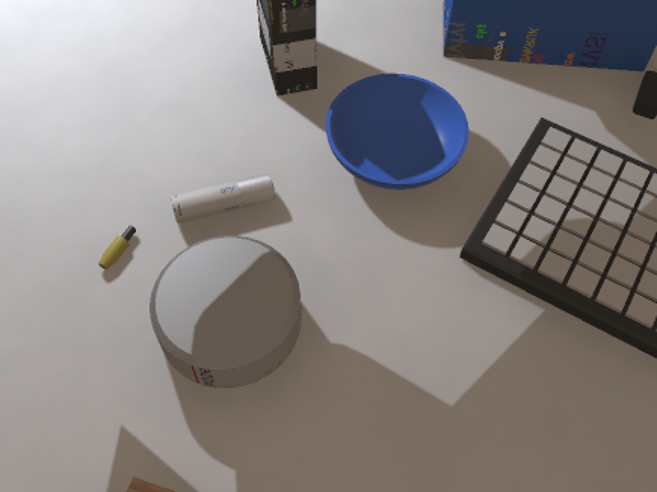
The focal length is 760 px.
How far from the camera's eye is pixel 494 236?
1.568ft

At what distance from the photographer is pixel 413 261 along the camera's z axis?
488mm

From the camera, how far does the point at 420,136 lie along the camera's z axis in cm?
53.6

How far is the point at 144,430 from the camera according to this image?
433 millimetres

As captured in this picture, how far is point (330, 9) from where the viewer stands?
609 mm
